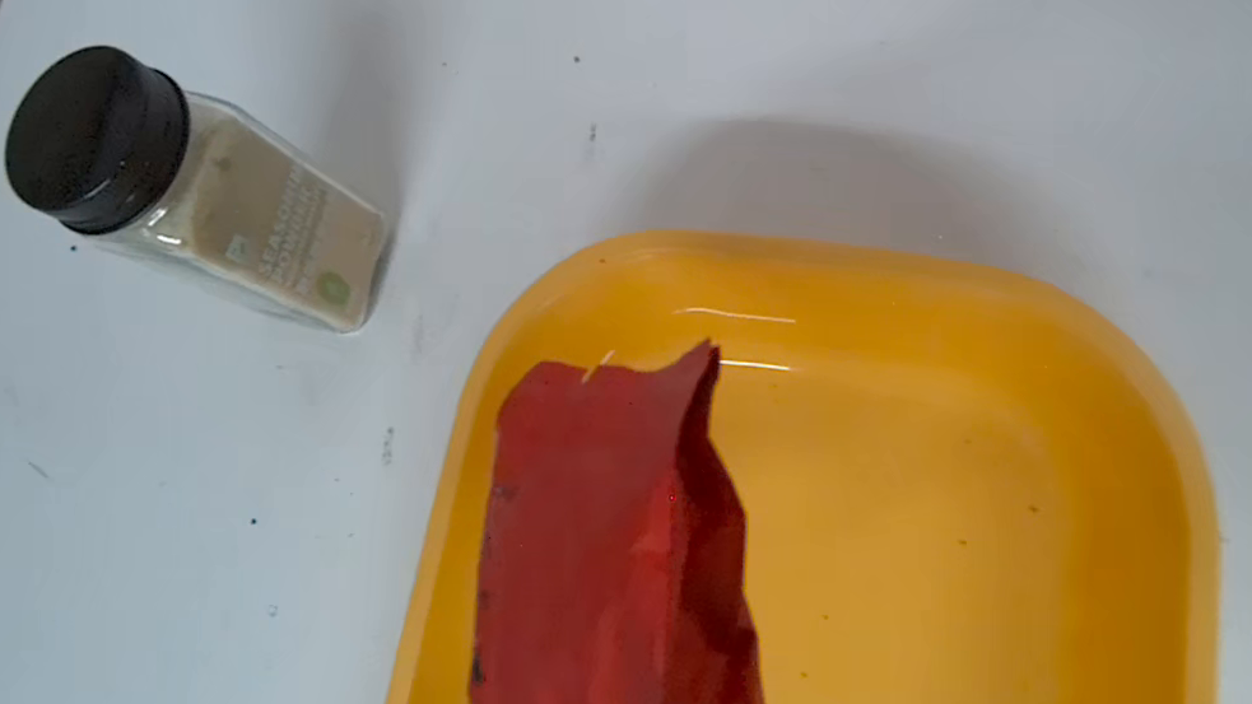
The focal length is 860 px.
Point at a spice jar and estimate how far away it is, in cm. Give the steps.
Location: (139, 158)
Endpoints: (165, 265), (242, 112)
Span in pixels = √((242 − 165)² + (265 − 112)²) = 171 px
Physical span ≈ 4.2 cm
Depth = focal length × physical span / span in pixels = 860 × 4.2 / 171 = 21.1 cm
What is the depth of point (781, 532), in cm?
24.0
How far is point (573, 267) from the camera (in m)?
0.211
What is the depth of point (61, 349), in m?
0.327
